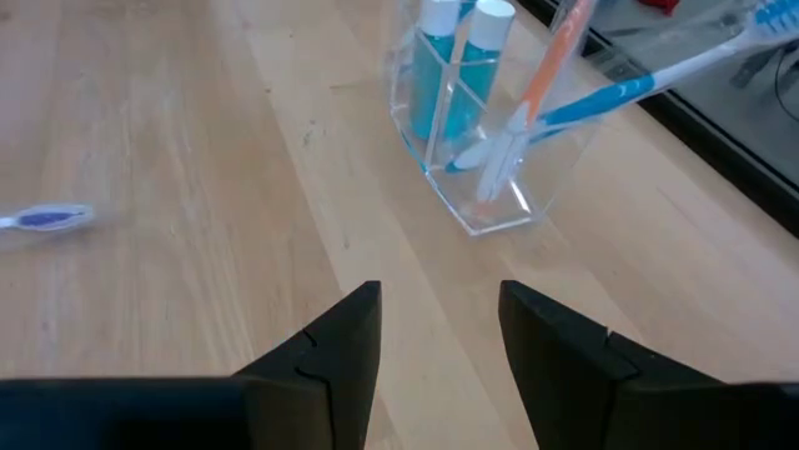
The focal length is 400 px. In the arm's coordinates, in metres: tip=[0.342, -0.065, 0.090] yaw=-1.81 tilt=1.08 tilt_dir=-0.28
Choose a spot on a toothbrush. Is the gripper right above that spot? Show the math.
Toothbrush: pixel (772, 29)
Going straight down, the gripper lands at: (409, 404)
Error right in the image ≈ 0.124 m
Error up in the image ≈ 0.095 m
Image right, in the arm's axes = (cos(yaw), sin(yaw)) = (cos(-1.81), sin(-1.81)) = (-0.237, -0.972)
Image up, in the arm's axes = (-sin(yaw), cos(yaw)) = (0.972, -0.237)
Move = error right * image right + error up * image up = 0.124 * (-0.237, -0.972) + 0.095 * (0.972, -0.237) = (0.063, -0.143) m
New position = tip + move = (0.342, -0.065) + (0.063, -0.143) = (0.405, -0.208) m
Length of the move = sqrt(0.063^2 + (-0.143)^2) = 0.156 m
Lined up (within 0.02 m)? 0.156 >= 0.02, so no
